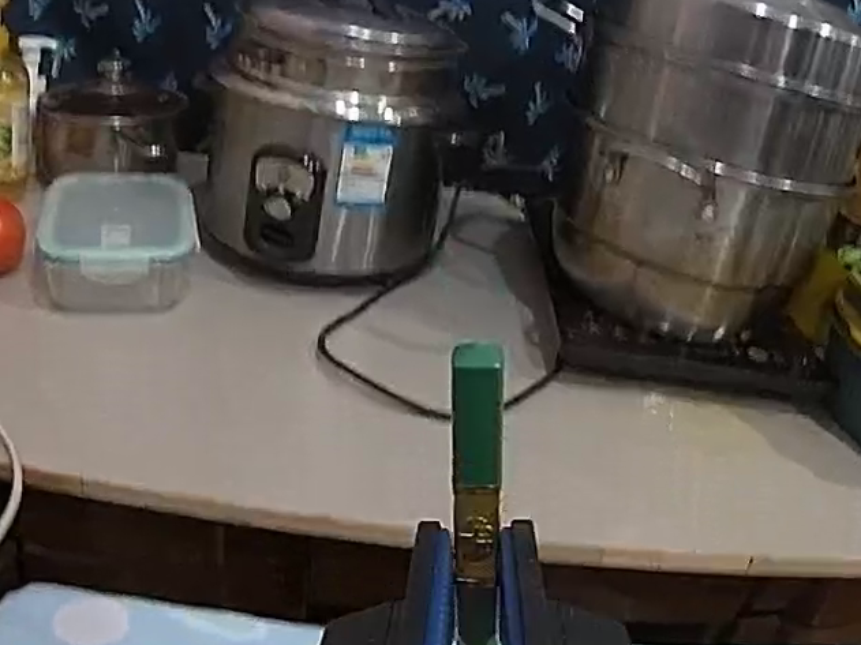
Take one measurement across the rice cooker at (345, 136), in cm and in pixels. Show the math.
Actual span ≈ 24.0 cm
Edge pixels: (214, 126), (462, 146)
Span in pixels = sqrt((462 - 214)^2 + (146 - 126)^2) = 249 px
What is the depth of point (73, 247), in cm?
65.5
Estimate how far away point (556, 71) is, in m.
1.019
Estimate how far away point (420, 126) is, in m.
0.768
